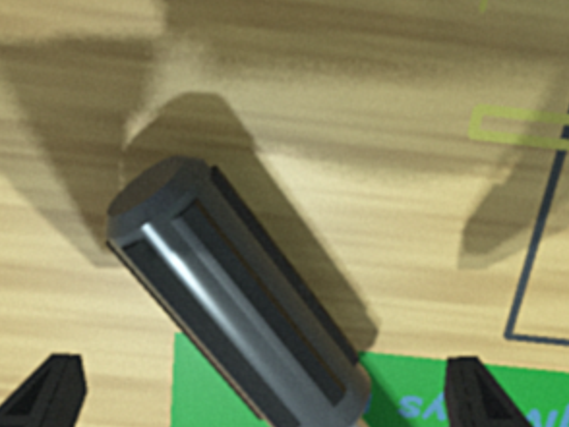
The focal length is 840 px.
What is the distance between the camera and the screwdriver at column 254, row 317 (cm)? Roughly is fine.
16 centimeters
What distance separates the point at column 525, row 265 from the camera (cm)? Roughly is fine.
18 centimeters
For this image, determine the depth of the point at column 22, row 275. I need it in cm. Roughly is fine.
19 centimeters
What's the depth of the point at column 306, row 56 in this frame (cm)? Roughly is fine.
16 centimeters
